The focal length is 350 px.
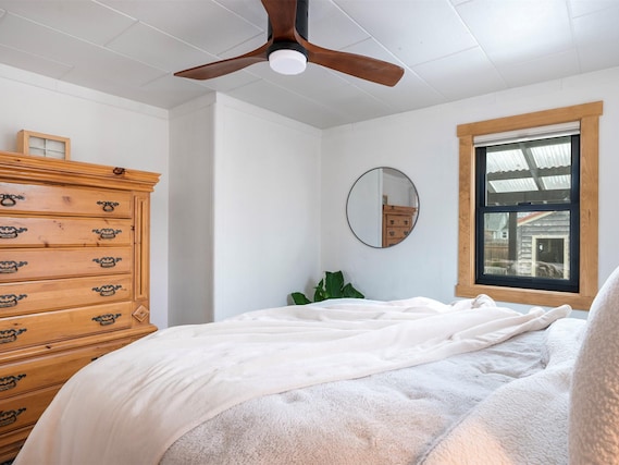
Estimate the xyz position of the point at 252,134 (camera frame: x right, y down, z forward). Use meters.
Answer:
(-0.53, -0.92, 3.28)

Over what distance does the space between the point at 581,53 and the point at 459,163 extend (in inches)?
42.5

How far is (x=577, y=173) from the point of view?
2.58 m

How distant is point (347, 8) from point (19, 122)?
2.40 meters

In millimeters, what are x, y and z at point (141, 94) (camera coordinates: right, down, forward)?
(-1395, -1153, 2961)

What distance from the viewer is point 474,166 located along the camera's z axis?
9.81 ft

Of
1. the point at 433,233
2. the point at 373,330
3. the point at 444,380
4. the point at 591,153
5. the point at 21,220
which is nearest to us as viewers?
the point at 444,380

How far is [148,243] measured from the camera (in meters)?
2.60

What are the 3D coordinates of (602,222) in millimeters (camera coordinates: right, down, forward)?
(2080, -69, 2395)

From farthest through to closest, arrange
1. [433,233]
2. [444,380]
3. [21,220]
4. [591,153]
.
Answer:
[433,233], [591,153], [21,220], [444,380]

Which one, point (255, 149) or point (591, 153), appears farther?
point (255, 149)

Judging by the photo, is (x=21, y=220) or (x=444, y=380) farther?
(x=21, y=220)

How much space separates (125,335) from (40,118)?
1721 millimetres

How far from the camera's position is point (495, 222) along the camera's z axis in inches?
117

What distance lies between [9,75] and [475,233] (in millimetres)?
3754

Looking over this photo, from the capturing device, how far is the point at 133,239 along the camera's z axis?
8.26ft

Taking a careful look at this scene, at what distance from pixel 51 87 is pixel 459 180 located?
10.9 ft

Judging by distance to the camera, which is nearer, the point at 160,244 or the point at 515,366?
the point at 515,366

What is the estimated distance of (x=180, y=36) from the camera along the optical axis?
2126mm

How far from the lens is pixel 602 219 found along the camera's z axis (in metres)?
2.39

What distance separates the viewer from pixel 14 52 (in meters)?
2.33

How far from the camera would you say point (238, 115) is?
314 centimetres

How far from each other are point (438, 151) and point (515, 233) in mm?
963
